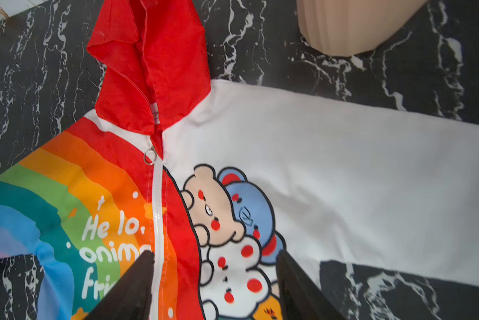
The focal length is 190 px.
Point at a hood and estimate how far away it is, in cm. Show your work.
Location: (147, 39)
Edge pixels: (107, 68), (206, 56)
Size in pixels = √((206 − 107)² + (68 − 56)²) = 100 px
Actual size ≈ 14.7 cm
Depth = focal length × actual size / size in pixels = 190 × 14.7 / 100 = 27.9 cm
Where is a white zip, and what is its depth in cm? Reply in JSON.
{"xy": [157, 172], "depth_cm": 26.3}
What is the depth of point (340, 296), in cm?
19.1
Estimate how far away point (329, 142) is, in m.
0.217
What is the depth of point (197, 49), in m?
0.259
